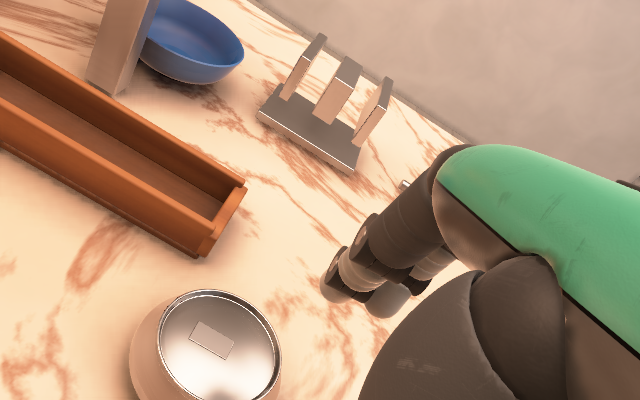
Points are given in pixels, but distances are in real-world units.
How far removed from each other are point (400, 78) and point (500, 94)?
657 millimetres

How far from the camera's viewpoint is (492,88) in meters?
3.406

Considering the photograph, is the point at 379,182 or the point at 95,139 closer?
the point at 95,139

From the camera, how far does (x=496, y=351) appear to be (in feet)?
0.295

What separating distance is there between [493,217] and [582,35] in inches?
139.08

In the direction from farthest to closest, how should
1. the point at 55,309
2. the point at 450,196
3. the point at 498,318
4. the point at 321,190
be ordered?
the point at 321,190 > the point at 55,309 > the point at 450,196 > the point at 498,318

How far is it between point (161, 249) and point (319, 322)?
0.127 metres

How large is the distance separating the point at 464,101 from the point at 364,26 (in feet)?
2.714

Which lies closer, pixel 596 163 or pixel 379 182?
pixel 379 182

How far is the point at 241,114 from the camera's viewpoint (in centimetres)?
54.4

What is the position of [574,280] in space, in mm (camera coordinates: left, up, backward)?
(-41, -13, -85)

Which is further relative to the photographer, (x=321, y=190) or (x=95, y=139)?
(x=321, y=190)

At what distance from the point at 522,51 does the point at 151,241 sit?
3.337 metres

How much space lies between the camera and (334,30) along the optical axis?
341.4 cm

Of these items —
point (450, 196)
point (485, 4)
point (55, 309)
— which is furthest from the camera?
point (485, 4)

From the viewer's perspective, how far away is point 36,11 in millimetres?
485

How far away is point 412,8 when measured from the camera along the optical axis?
3.248 meters

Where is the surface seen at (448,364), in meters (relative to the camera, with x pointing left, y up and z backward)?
(-0.023, -0.029, -0.093)

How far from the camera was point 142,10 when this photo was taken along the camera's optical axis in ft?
1.333

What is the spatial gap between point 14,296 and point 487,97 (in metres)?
3.479

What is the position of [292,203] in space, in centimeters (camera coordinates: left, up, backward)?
(2.5, -0.3, -48.0)

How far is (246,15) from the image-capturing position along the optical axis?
73.8 cm

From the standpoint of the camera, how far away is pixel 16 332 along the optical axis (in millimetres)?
274
